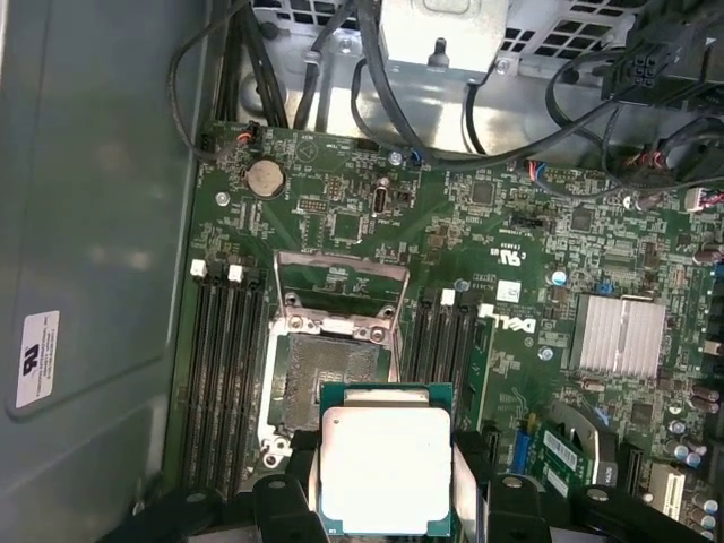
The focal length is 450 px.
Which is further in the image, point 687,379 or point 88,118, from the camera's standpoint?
point 687,379

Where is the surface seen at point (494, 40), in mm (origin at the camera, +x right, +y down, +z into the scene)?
(51, -92, 172)

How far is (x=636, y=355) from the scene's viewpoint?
0.806 ft

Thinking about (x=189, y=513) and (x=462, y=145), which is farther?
(x=462, y=145)

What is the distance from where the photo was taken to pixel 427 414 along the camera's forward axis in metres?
0.143

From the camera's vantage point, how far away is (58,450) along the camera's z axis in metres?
0.167

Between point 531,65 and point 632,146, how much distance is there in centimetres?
7.8

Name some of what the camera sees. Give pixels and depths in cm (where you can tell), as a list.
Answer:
- coin battery (264, 177): 25.0 cm
- silver heat sink (620, 335): 24.7 cm
- cpu (386, 464): 14.3 cm
- motherboard (474, 226): 25.7 cm
- open socket (328, 378)

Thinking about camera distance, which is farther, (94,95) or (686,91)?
(686,91)

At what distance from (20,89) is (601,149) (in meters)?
0.267

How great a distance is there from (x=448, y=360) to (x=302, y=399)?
0.087 metres

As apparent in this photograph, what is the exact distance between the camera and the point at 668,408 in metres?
0.259

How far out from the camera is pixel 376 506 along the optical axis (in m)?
0.145

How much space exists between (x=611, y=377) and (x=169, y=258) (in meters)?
0.259

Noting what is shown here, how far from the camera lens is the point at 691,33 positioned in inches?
6.60

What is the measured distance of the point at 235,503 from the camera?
0.331 ft

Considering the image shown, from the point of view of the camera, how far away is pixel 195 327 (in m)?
0.255

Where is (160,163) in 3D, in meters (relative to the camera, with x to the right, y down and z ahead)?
(-0.097, -0.055, 0.214)
